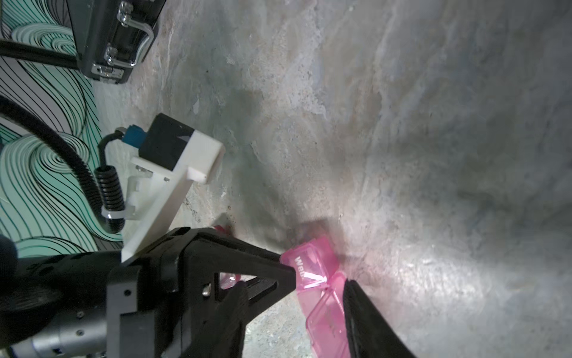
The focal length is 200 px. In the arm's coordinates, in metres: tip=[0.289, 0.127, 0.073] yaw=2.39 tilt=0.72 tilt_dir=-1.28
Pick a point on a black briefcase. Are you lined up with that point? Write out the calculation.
Black briefcase: pixel (114, 26)
Spot straight below the gripper: (348, 239)
Gap right in the picture: about -0.339 m
Gap up in the picture: about 0.225 m
Picture right, in the arm's axes = (cos(yaw), sin(yaw)) = (cos(2.39), sin(2.39)) = (-0.731, 0.683)
Picture up, in the arm's axes = (-sin(yaw), cos(yaw)) = (-0.683, -0.731)
Move = gap right * picture right + gap up * picture up = -0.339 * (-0.731, 0.683) + 0.225 * (-0.683, -0.731) = (0.094, -0.396) m
Target = tip + move = (0.289, 0.127) + (0.094, -0.396) = (0.383, -0.269) m
Length of the move = sqrt(0.094^2 + (-0.396)^2) = 0.407 m
Lined up (within 0.02 m)? 0.407 >= 0.02, so no
